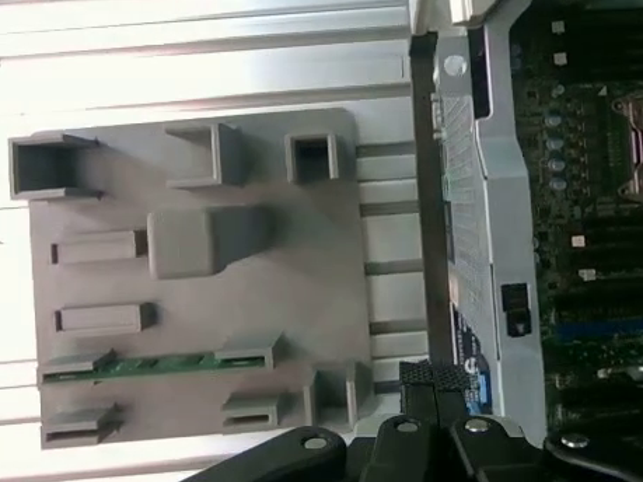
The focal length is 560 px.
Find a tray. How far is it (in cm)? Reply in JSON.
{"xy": [331, 280], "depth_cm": 36.5}
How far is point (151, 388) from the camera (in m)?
0.358
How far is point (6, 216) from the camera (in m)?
0.369
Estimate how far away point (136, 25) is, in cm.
37.5
